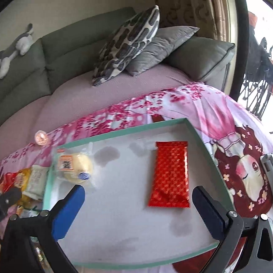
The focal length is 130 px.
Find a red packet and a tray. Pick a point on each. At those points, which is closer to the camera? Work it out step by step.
Red packet: pixel (170, 175), depth: about 19.1 cm
Tray: pixel (198, 134), depth: about 21.1 cm
Compare the depths: 19.1 < 21.1
Answer: red packet
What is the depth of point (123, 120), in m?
0.31
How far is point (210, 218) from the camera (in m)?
0.07
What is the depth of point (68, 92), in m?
0.50
